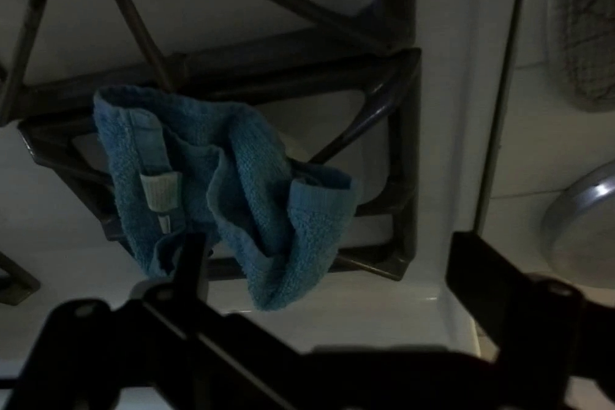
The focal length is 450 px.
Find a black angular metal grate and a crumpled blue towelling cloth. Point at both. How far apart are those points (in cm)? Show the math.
Black angular metal grate: pixel (304, 77), depth ~ 25.6 cm
Crumpled blue towelling cloth: pixel (256, 202), depth ~ 25.3 cm
Difference in the image plane ~ 7.6 cm
Depth difference = 25.6 - 25.3 = 0.3 cm
Total distance = sqrt(difference in the image plane**2 + depth difference**2) = sqrt(7.6**2 + 0.3**2) = 7.6 cm
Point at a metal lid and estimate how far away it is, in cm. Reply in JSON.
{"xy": [596, 233], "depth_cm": 33.7}
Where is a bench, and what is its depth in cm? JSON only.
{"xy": [532, 146], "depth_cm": 28.9}
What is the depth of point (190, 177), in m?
0.27
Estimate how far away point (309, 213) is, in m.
0.24
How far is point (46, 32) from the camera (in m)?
0.26
